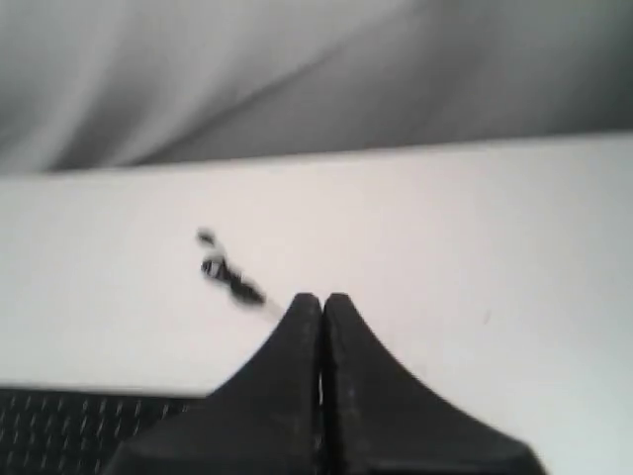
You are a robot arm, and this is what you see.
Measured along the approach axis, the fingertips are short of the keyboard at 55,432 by twenty-five centimetres.
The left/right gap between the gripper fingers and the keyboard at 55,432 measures twenty-four centimetres to the left.
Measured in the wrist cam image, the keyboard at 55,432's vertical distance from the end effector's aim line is twenty-seven centimetres down.
